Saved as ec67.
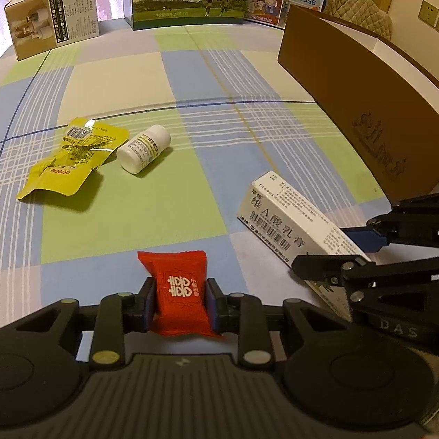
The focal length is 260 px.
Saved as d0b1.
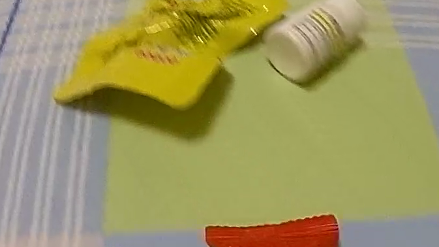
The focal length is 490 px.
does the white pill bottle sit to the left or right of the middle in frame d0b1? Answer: Right.
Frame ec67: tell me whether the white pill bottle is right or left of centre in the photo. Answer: Left.
